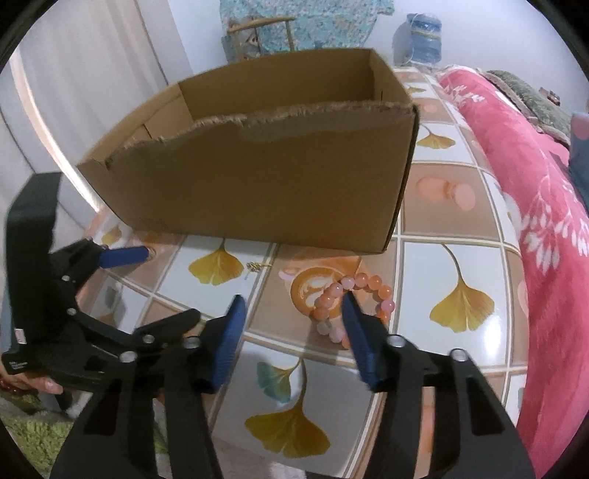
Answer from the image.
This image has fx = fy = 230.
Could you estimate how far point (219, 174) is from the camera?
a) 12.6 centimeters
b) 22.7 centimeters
a) 12.6 centimeters
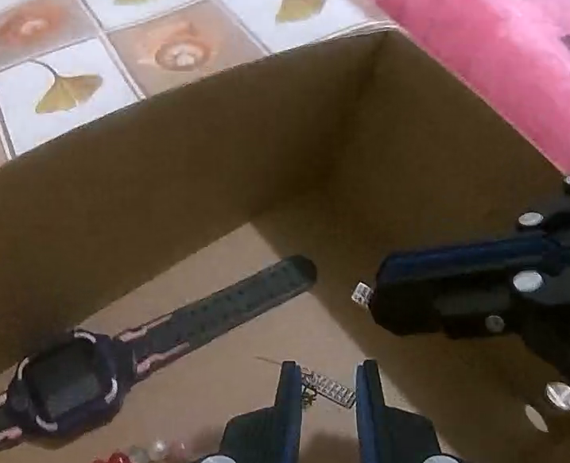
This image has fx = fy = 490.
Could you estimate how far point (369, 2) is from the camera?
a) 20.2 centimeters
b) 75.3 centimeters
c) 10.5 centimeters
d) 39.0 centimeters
d) 39.0 centimeters
